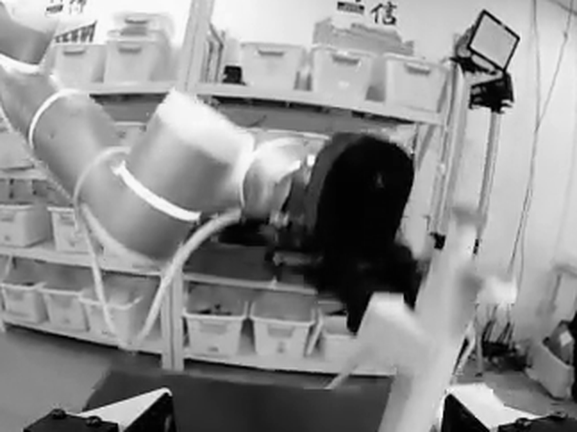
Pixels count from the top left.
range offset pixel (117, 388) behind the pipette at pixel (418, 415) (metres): 0.28
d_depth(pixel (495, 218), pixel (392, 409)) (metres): 1.95
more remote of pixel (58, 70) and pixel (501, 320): pixel (501, 320)
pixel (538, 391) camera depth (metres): 1.70
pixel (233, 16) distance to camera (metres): 2.00
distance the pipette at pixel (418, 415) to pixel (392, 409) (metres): 0.02
